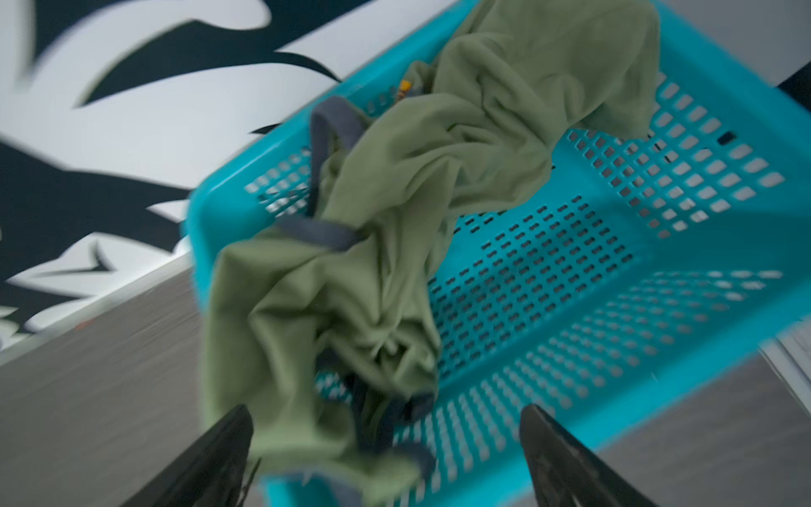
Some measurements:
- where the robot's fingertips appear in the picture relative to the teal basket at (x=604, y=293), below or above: below
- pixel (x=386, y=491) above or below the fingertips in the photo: below
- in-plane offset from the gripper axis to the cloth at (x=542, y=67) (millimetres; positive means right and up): +109, +108
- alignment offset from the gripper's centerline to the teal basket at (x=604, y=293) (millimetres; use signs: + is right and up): +174, -41
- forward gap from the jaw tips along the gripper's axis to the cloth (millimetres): 172
